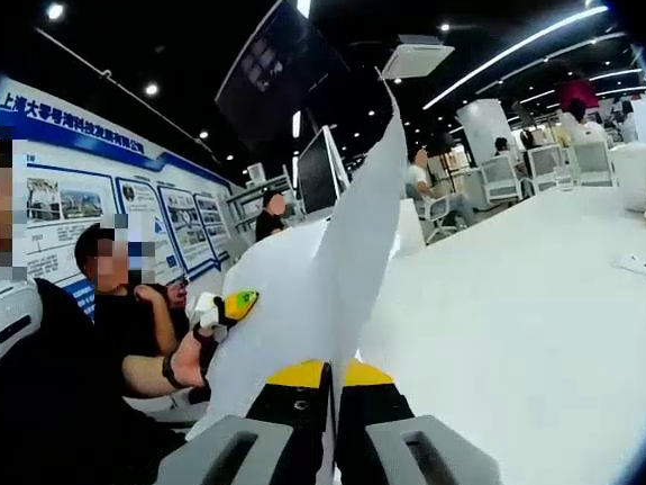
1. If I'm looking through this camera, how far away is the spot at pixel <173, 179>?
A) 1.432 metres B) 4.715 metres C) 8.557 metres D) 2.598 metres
D
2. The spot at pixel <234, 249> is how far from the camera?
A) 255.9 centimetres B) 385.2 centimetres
B
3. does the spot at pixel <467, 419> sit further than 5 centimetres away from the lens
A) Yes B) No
A
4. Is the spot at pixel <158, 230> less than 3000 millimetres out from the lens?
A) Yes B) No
A
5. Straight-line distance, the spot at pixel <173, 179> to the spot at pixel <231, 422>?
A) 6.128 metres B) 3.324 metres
B
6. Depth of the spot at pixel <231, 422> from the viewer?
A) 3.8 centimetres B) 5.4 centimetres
B
